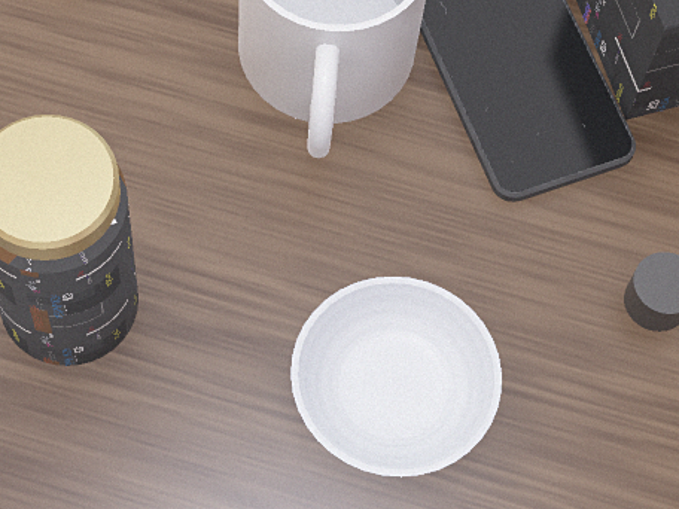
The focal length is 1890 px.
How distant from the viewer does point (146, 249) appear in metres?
0.845

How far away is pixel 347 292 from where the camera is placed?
0.820 metres

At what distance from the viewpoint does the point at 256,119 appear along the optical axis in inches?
34.35

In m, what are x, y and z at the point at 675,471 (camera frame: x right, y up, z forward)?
(0.143, -0.092, 0.820)

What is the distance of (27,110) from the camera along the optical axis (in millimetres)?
868

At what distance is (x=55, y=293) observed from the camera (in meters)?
0.736

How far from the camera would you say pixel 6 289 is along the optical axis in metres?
0.748

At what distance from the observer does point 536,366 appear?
834 millimetres

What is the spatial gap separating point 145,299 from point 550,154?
195 millimetres

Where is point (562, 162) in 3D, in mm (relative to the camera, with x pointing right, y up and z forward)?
(101, 42, 864)

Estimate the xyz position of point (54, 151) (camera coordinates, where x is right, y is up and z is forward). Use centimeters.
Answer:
(-10.8, 3.9, 71.4)

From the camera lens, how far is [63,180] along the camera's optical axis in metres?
0.709

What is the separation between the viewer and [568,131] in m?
0.870
